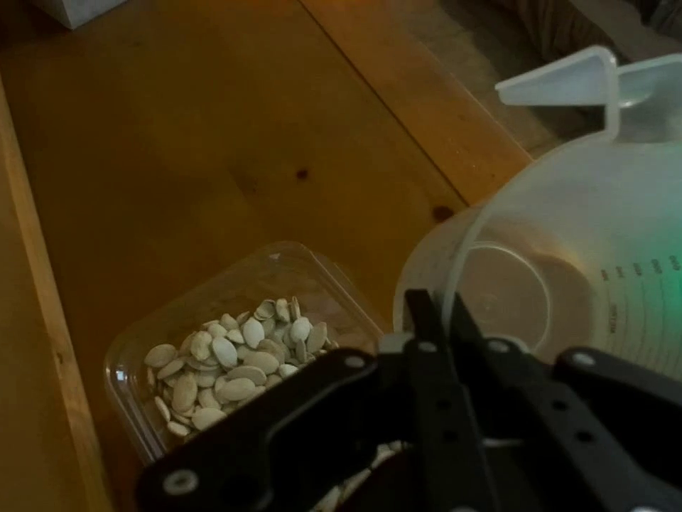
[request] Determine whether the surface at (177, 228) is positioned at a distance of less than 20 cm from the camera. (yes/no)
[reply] No.
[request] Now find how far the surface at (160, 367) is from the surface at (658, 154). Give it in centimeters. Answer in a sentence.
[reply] In the real scene, the surface at (658, 154) and the surface at (160, 367) are separated by 29 cm, point to point.
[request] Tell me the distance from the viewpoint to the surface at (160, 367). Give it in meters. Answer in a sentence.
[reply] Measured from the camera, the surface at (160, 367) is 0.34 m away.
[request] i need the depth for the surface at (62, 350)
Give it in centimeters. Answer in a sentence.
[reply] Seen from the camera, the surface at (62, 350) lies at a depth of 34 cm.
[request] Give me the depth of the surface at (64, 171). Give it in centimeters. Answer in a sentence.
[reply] The estimated depth of the surface at (64, 171) from the camera is 45 cm.
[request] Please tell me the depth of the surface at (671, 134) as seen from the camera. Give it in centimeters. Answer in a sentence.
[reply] The surface at (671, 134) sits 17 cm from the camera.
